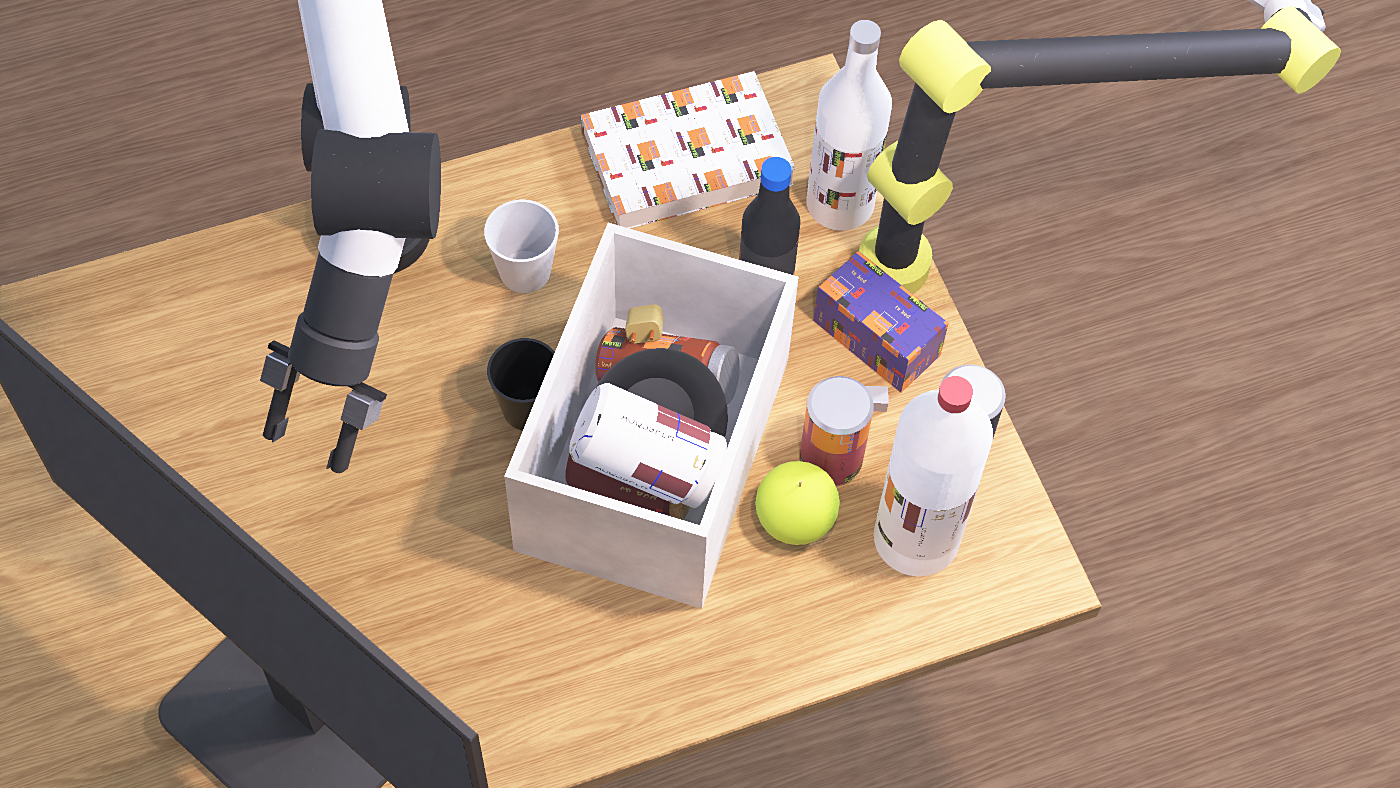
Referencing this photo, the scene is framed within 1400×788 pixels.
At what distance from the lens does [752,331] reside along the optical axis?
2.234 meters

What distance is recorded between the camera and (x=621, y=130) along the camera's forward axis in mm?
2380

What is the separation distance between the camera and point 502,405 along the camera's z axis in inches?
86.21

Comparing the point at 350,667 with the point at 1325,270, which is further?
the point at 1325,270

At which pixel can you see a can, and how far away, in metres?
(837, 427), 2.108 metres

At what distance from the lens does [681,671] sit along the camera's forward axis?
83.16 inches

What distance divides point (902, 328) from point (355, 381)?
0.624 metres

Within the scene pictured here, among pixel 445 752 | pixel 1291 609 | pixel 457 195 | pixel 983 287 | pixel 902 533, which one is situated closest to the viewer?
pixel 445 752

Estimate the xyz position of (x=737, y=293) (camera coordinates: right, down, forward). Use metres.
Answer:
(0.038, -0.102, 2.178)

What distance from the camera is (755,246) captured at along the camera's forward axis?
2.199m

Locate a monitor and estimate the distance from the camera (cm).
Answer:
(252, 610), 177.9 cm

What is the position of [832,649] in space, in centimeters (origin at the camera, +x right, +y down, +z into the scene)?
(13.1, 25.3, 212.7)

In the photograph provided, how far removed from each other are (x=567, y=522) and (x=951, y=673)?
1046 millimetres

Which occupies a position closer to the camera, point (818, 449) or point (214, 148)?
point (818, 449)

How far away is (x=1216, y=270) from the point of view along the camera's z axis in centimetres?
328.7

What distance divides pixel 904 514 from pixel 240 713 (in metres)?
0.668

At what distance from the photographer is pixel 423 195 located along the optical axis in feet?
5.820

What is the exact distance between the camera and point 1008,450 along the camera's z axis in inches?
88.13

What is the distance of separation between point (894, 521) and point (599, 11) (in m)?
1.630
